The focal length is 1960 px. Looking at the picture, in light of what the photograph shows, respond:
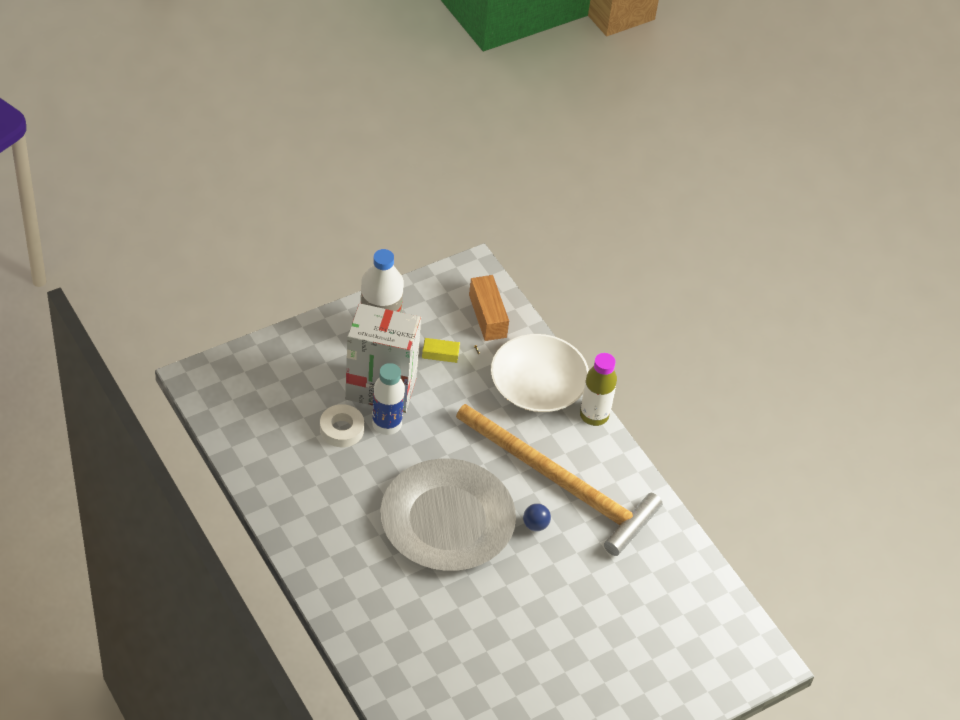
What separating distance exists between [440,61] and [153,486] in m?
2.26

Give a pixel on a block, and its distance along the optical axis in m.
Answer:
(440, 350), 2.952 m

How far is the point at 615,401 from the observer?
3988 mm

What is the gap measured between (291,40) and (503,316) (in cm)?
181.7

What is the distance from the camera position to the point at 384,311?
9.266ft

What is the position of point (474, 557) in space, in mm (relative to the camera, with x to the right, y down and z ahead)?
(-8, 276, 2733)

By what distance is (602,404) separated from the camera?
9.415ft

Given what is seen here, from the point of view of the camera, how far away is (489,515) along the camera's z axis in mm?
2787

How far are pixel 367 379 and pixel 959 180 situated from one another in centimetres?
209.0

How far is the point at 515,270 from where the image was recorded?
4.19 meters

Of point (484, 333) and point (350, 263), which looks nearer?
point (484, 333)

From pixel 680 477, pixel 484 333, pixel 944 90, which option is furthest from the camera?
pixel 944 90

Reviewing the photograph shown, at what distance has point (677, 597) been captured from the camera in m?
2.73

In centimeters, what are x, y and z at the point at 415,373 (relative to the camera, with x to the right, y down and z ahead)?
(-9.6, 2.0, 291.0)

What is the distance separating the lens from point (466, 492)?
9.224ft

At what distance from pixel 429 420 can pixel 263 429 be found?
0.801ft

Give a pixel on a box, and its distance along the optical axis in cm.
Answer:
(380,348), 279.4 cm

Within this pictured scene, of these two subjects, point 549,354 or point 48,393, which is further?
point 48,393

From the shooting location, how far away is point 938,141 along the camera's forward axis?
14.903 feet
